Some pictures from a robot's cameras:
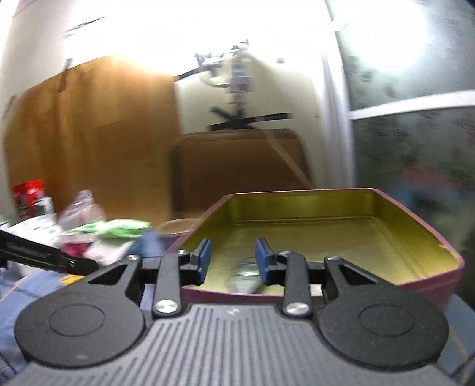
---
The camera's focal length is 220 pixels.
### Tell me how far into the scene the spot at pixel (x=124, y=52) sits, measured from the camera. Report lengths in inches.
~20.7in.

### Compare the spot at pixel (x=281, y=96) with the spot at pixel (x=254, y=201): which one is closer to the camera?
The spot at pixel (x=254, y=201).

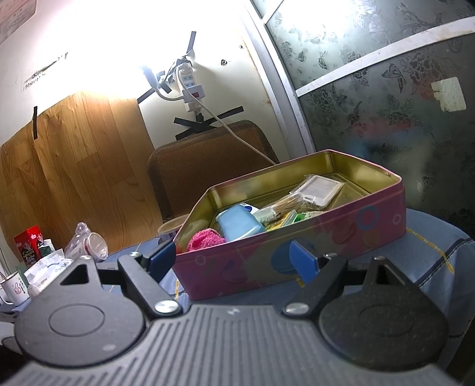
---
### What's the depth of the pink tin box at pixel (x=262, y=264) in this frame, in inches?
~8.9in.

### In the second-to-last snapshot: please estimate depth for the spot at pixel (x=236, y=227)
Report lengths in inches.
~17.5in.

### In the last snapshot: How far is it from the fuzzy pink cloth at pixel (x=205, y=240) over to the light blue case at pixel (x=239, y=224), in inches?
~2.0in.

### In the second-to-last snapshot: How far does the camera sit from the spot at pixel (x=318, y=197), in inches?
~16.3in.

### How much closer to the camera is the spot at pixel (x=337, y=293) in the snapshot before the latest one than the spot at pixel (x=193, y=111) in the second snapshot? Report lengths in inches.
22.7in.

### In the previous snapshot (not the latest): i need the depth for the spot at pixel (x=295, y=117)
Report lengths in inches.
~23.9in.

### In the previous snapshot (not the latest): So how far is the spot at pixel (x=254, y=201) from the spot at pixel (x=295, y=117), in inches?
~12.6in.

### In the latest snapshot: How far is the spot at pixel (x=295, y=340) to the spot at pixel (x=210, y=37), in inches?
~32.5in.

